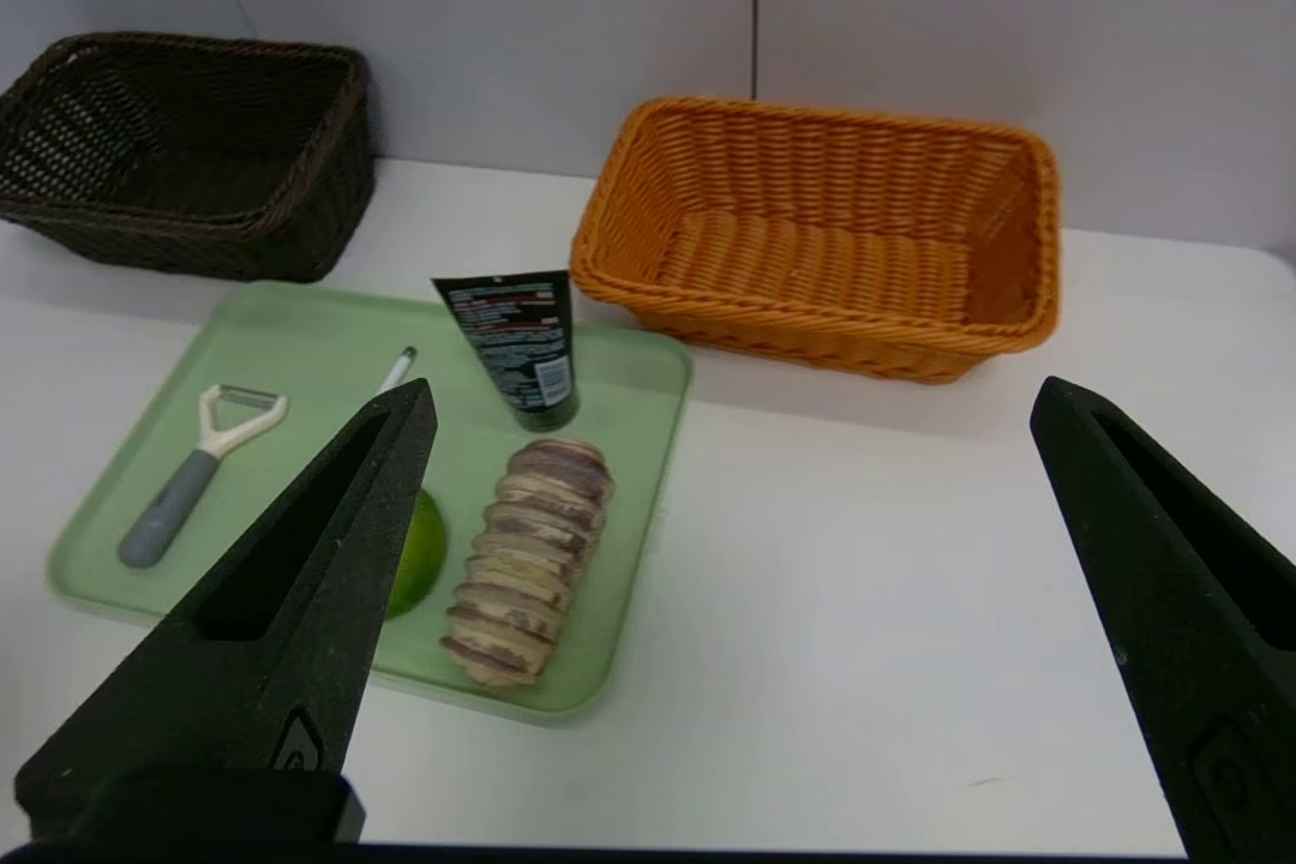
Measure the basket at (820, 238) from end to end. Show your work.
Actual size ≈ 28.6 cm
Endpoints: (583, 219), (1057, 262)
Size in the image = √((1057 − 583)² + (262 − 219)²) = 476 px
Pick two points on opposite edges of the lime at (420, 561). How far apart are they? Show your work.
Actual size ≈ 6.5 cm
Endpoints: (408, 610), (436, 504)
Size in the image = √((436 − 408)² + (610 − 504)²) = 110 px
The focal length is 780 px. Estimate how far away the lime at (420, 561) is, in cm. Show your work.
Distance = focal length × actual size / size in the image = 780 × 6.5 / 110 = 46.1 cm
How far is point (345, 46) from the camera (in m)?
0.596
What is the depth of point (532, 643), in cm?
41.2
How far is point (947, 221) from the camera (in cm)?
55.9
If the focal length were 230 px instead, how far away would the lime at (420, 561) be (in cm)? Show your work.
Distance = focal length × actual size / size in the image = 230 × 6.5 / 110 = 13.6 cm
